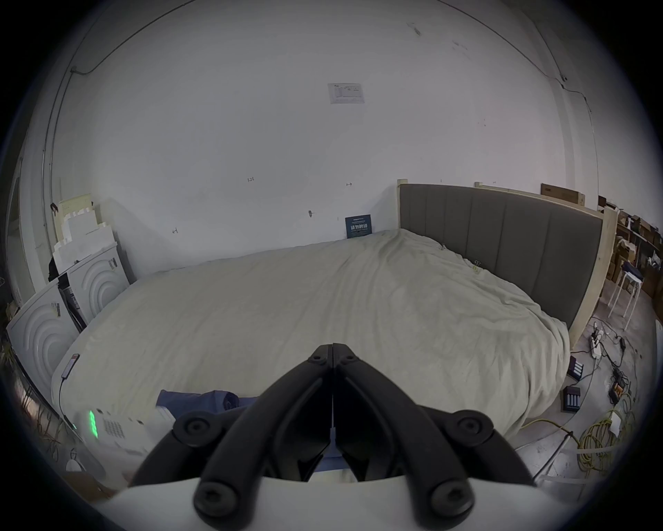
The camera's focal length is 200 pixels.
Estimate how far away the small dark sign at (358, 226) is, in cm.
141.6
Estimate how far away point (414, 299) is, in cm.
52.6
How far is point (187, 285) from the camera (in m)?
0.827
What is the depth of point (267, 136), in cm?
100.1
